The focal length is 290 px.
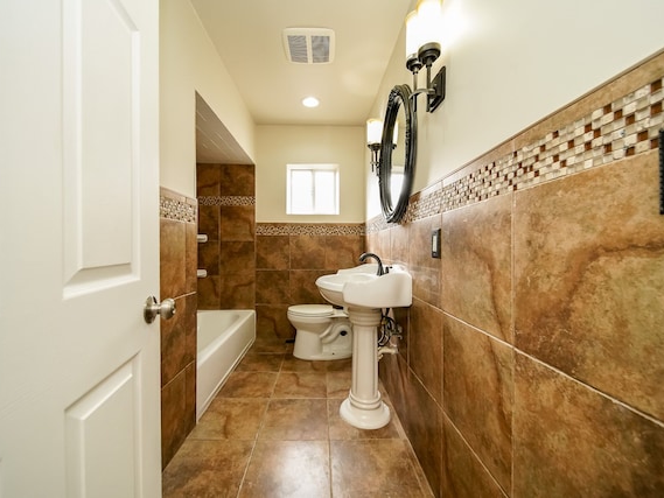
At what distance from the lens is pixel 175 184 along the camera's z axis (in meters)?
1.39

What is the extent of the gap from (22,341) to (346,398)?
69.6 inches

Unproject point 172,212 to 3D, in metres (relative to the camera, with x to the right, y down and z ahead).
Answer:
(-0.75, -0.17, 1.35)

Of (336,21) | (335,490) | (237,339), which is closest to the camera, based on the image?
(335,490)

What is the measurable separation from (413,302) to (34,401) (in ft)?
4.27

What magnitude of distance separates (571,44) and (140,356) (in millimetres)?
1144

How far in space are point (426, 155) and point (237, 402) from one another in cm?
181

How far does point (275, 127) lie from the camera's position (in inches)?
116

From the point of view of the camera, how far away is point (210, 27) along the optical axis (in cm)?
166

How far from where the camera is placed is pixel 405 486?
1.19 metres

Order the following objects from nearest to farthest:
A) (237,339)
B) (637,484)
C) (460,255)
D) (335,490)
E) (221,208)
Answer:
(637,484) < (460,255) < (335,490) < (237,339) < (221,208)

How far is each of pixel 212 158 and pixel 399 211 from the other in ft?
6.48

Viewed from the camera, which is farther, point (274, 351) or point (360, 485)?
point (274, 351)

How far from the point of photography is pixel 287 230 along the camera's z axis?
298 cm

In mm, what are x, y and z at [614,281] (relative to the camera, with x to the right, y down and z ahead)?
(475, 55, 482)

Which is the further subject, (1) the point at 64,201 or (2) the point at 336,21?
(2) the point at 336,21

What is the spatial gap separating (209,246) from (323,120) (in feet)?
5.53

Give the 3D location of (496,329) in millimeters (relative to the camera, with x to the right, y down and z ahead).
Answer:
(445, 217, 774)

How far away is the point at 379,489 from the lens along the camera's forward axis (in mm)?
1181

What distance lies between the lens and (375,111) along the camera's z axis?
2442 mm

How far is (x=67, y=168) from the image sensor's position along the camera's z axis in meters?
0.48

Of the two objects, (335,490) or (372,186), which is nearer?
(335,490)

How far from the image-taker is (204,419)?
5.37 ft
